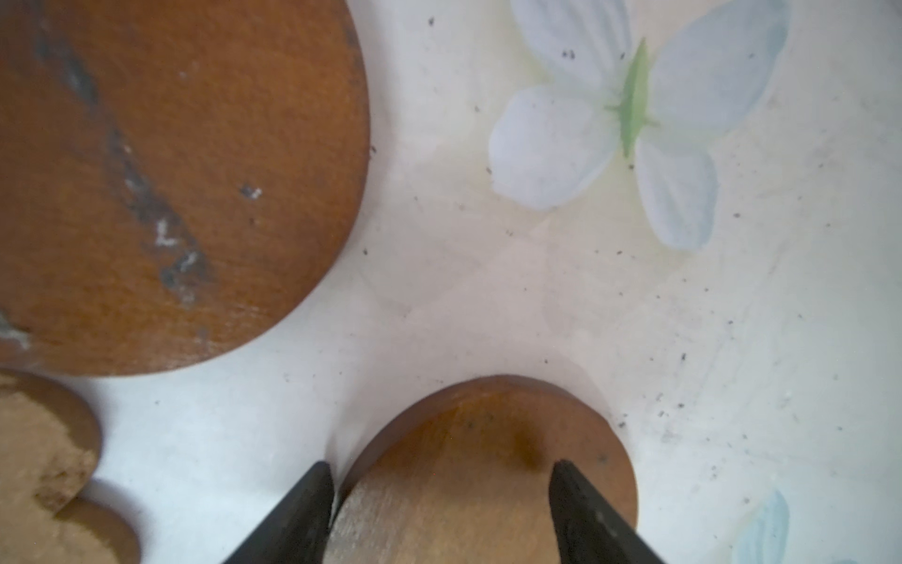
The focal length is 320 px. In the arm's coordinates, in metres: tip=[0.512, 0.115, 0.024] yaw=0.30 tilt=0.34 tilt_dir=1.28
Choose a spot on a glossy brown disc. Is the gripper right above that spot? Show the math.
Glossy brown disc: at (446, 484)
Going straight down, the gripper lands at: (438, 479)
Gap right in the image ≈ 0.002 m
Gap up in the image ≈ -0.001 m
Image right, in the arm's axes = (cos(yaw), sin(yaw)) = (cos(0.30), sin(0.30)) = (0.955, 0.296)
Image up, in the arm's axes = (-sin(yaw), cos(yaw)) = (-0.296, 0.955)
Move = gap right × image right + gap up × image up = 0.002 × (0.955, 0.296) + (-0.001) × (-0.296, 0.955) = (0.002, 0.000) m
Target = tip + move = (0.512, 0.115) + (0.002, 0.000) = (0.514, 0.115) m
Distance to move = √(0.002² + 0.000²) = 0.002 m
Lined up (within 0.02 m)? 0.002 < 0.02, so yes
